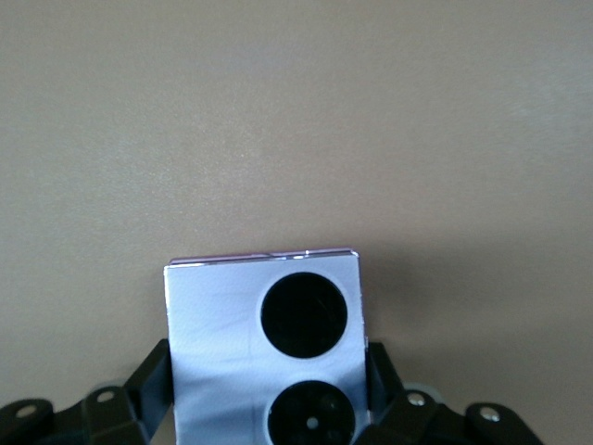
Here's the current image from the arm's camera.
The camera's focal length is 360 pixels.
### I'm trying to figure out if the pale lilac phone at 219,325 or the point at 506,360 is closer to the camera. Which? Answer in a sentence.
It's the pale lilac phone at 219,325.

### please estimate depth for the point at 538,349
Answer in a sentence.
I'd say 0.16 metres.

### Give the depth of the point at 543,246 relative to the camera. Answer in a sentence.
I'd estimate 0.16 metres.

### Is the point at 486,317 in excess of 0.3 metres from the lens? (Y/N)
N

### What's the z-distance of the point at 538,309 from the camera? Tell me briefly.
About 0.16 metres.

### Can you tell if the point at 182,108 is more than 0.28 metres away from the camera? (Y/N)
N

